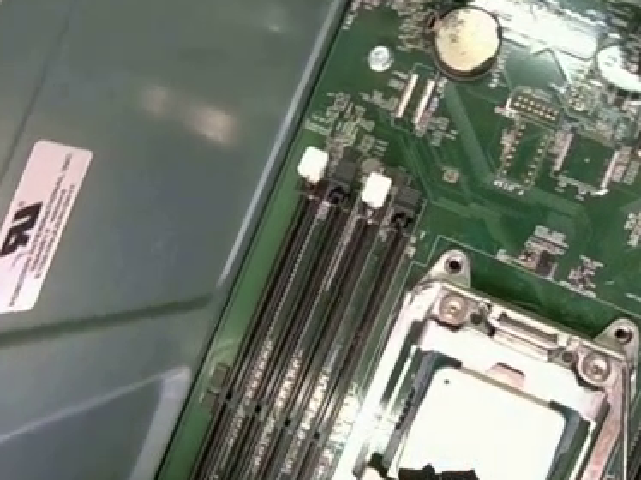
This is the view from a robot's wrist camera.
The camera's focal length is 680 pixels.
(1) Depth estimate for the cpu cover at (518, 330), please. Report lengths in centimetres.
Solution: ~19.9 cm
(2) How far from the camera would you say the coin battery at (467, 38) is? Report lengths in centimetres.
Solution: ~20.5 cm
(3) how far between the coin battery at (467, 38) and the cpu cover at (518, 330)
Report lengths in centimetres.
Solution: ~9.1 cm
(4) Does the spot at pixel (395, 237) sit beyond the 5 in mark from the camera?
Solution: yes
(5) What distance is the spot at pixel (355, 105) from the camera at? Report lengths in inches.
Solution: ~8.6 in
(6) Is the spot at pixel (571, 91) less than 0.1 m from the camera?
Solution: no
